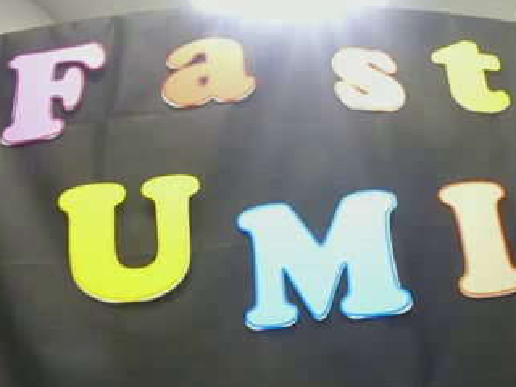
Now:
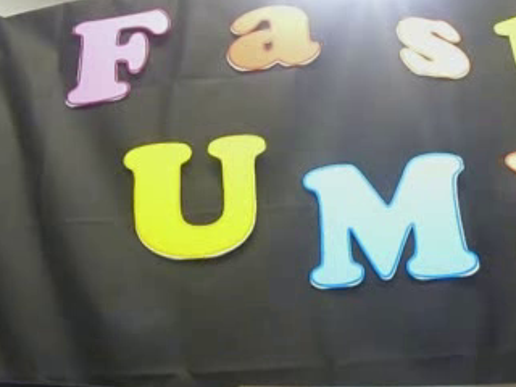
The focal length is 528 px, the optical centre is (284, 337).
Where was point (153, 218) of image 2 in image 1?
[89, 261]
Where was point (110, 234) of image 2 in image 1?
[46, 277]
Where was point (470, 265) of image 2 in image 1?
[403, 302]
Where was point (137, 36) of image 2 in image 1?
[73, 70]
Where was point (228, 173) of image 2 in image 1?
[161, 214]
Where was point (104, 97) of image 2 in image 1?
[39, 135]
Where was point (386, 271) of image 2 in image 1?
[319, 311]
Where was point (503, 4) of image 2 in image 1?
[442, 30]
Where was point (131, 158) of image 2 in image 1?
[65, 200]
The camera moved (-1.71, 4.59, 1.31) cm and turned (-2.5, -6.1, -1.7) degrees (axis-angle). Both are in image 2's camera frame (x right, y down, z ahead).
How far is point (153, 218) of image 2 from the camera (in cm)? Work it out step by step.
Same point in image 1: (89, 261)
Lens distortion: too large to triangulate
Estimated depth ≈ 111.6 cm
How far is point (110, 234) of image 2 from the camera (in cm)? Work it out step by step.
Same point in image 1: (46, 277)
Lens distortion: too large to triangulate
Estimated depth ≈ 110.9 cm
